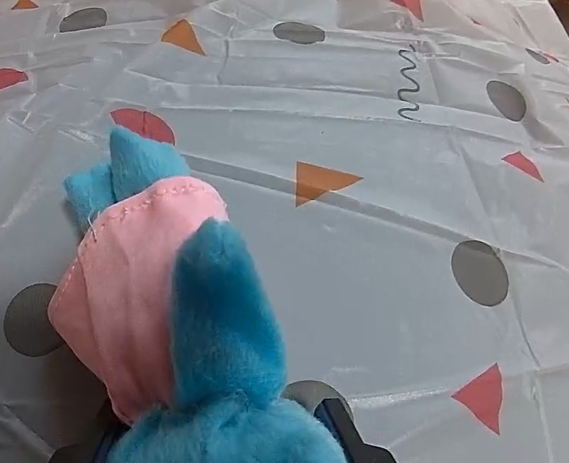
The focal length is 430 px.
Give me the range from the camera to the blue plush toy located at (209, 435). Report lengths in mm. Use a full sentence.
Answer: Looking through the camera, the blue plush toy located at (209, 435) is about 73 millimetres away.
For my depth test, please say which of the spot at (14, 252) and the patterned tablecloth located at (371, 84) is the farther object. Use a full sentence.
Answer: Ranking the spot at (14, 252) and the patterned tablecloth located at (371, 84) by depth, the farther comes out as the patterned tablecloth located at (371, 84).
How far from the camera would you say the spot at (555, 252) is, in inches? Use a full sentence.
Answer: From where the picture was taken, the spot at (555, 252) is about 7.5 inches away.
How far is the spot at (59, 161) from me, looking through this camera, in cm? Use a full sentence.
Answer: The camera is separated from the spot at (59, 161) by 16.7 centimetres.
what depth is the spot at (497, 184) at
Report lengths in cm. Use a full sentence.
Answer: The camera is separated from the spot at (497, 184) by 20.6 centimetres.
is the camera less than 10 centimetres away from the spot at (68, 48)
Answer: no
